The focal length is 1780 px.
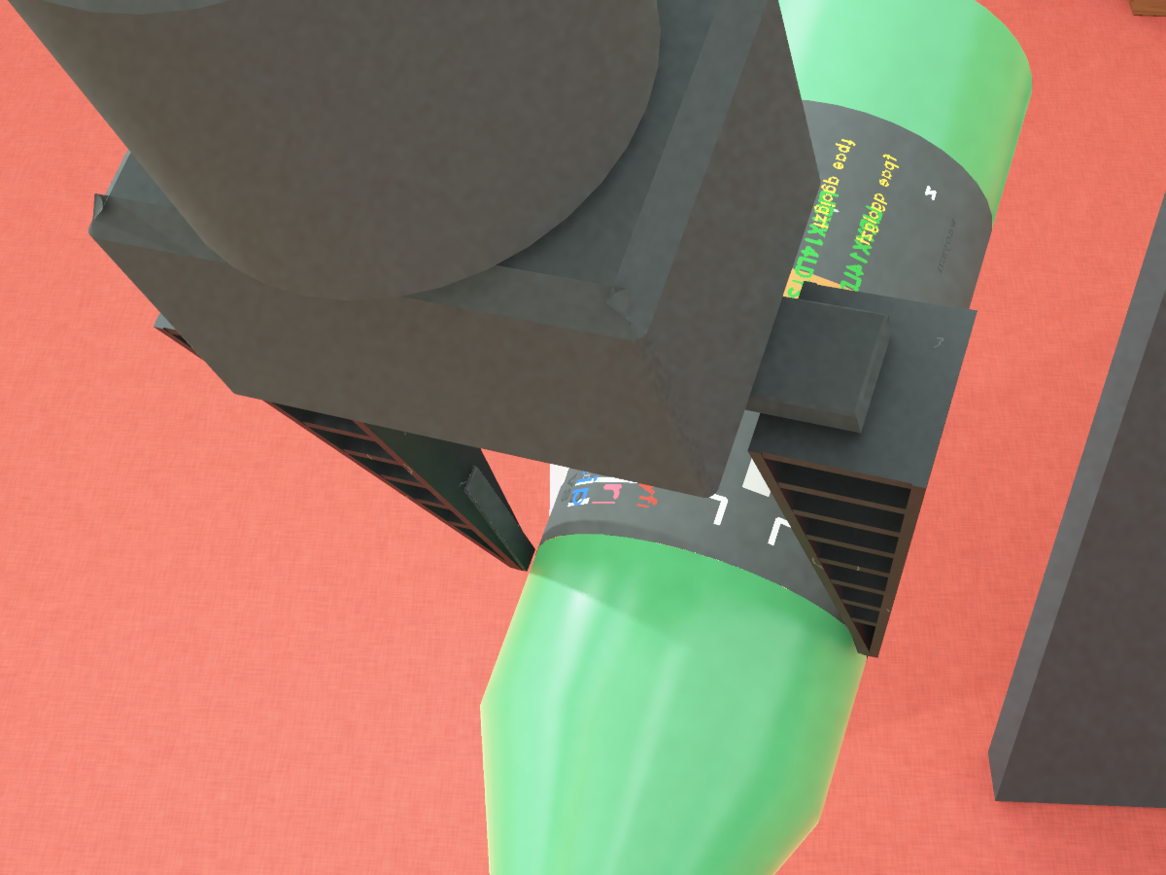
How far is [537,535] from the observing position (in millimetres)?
1591

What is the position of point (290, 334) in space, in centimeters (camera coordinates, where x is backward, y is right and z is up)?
(-24.4, -4.0, 1.4)

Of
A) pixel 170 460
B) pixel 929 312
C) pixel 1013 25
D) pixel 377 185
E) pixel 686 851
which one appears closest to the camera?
pixel 377 185

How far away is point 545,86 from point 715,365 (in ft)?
0.183

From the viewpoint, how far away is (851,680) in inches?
14.71

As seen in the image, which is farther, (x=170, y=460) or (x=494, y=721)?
(x=170, y=460)

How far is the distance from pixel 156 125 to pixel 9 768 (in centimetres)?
132.2

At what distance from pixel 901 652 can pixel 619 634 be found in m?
1.190

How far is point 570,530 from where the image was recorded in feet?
1.232

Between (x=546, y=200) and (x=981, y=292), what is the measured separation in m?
1.687

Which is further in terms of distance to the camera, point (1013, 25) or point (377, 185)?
point (1013, 25)

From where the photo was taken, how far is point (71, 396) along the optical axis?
1.702 meters

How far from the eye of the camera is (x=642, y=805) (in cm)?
34.6

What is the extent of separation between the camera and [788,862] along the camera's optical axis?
136.3 cm

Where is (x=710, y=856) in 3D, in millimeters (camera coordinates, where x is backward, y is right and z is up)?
(-350, 25, -82)

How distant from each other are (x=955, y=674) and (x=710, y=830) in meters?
1.185

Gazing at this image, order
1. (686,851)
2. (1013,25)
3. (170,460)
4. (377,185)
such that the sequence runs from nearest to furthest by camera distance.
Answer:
(377,185), (686,851), (170,460), (1013,25)

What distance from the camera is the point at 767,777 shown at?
1.150 feet

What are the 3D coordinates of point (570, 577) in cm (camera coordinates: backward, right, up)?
(-36.7, -0.2, -2.9)

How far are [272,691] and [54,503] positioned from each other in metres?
0.301

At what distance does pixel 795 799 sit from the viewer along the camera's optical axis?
1.171 feet

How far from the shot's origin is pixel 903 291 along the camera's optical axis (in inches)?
15.24
